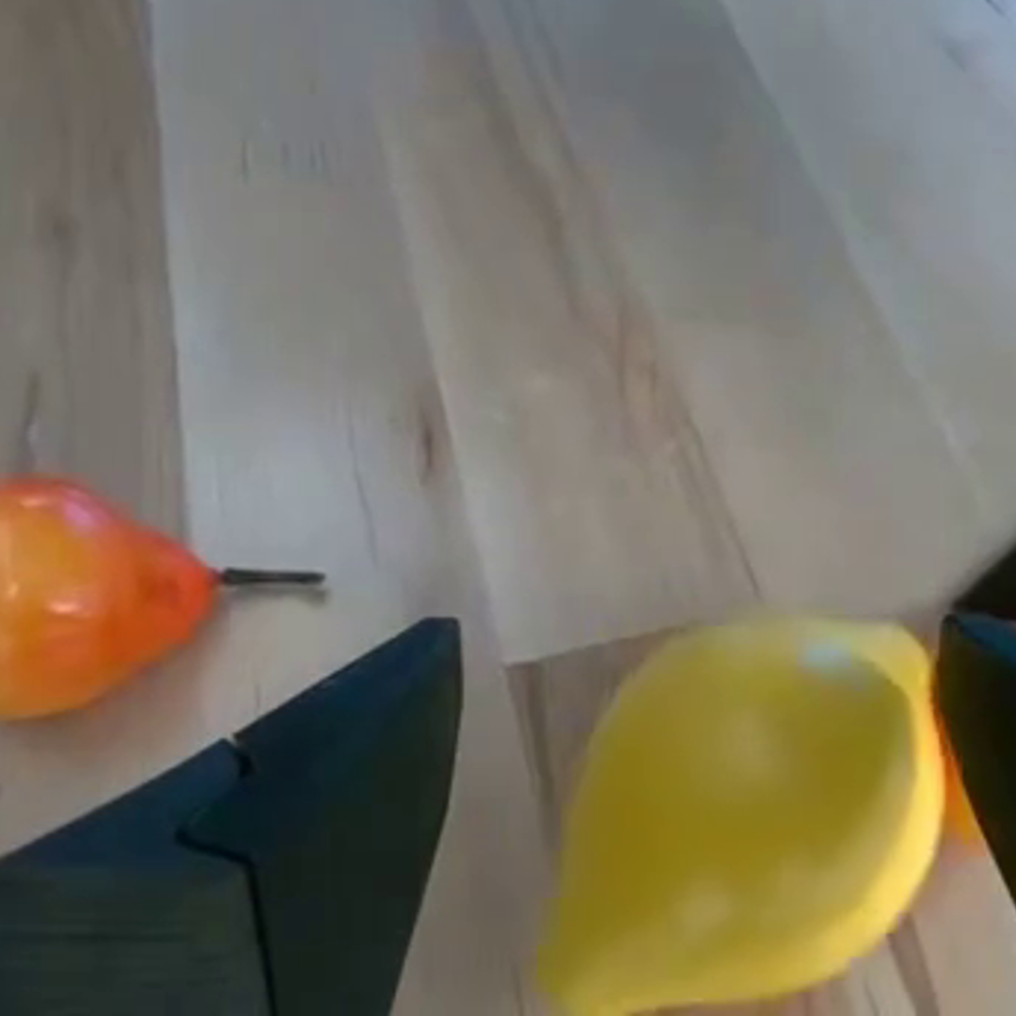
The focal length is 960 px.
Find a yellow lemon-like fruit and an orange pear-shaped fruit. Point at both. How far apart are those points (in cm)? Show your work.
Yellow lemon-like fruit: at (742, 795), depth ≈ 11.1 cm
Orange pear-shaped fruit: at (33, 595), depth ≈ 12.1 cm
Gap in the image plane ≈ 9.2 cm
Depth gap = 12.1 − 11.1 = 1.0 cm
Distance = √(gap in the image plane² + depth gap²) = √(9.2² + 1.0²) = 9.3 cm
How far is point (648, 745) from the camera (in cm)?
11.8
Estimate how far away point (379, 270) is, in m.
0.186
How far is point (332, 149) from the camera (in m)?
0.200
